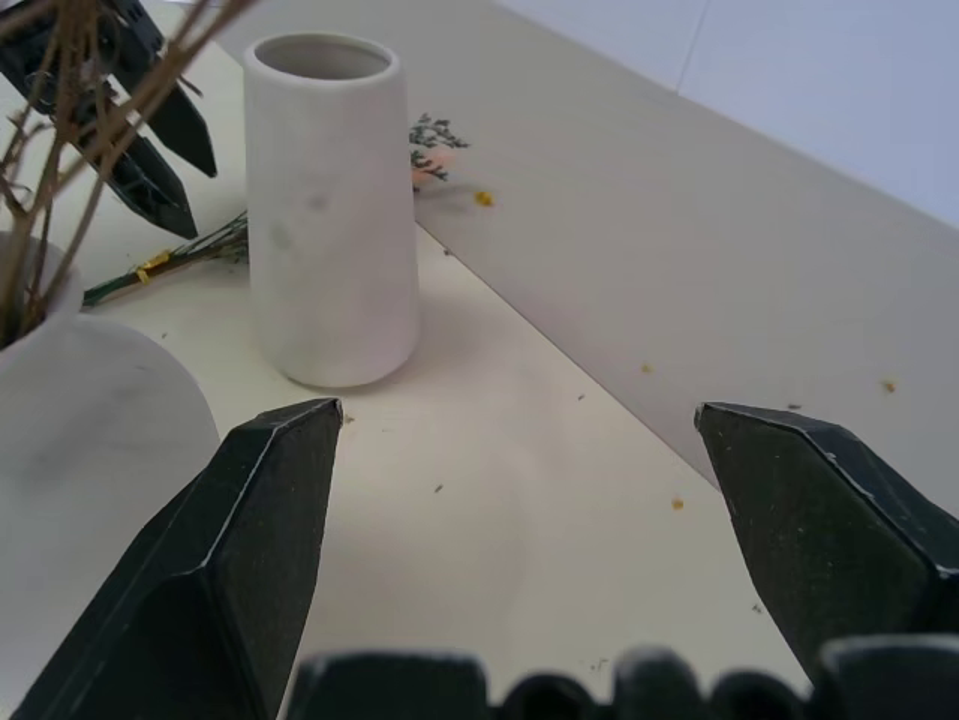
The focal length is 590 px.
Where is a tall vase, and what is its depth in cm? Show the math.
Position in the image: (334, 284)
Edges: (323, 35), (338, 386)
Span in the image = √((338 − 323)² + (386 − 35)²) = 351 px
Physical span ≈ 14.7 cm
Depth = focal length × physical span ÷ span in the image = 590 × 14.7 ÷ 351 = 24.7 cm
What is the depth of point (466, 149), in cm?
49.9
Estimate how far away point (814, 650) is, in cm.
7.1
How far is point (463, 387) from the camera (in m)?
0.304
